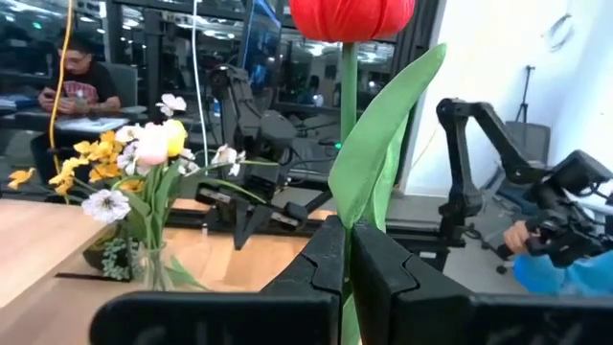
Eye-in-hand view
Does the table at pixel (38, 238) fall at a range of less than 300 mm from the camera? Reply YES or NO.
NO

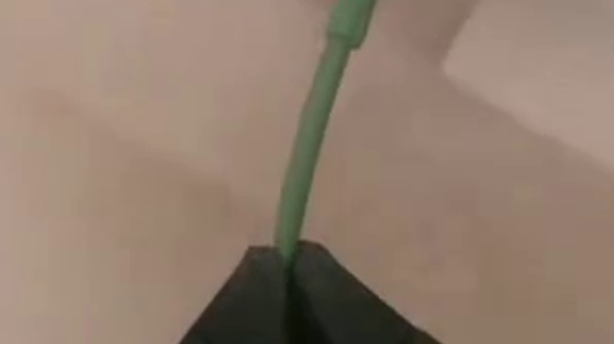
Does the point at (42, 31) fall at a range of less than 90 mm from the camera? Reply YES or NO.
NO

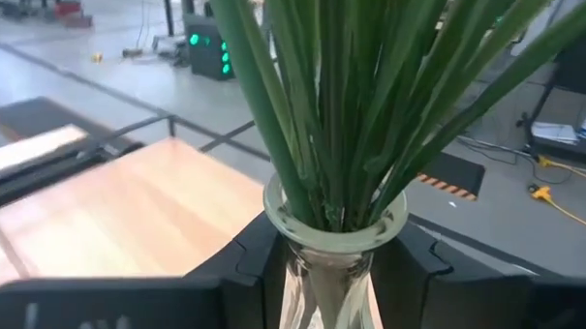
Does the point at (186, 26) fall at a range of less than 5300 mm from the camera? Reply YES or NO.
YES

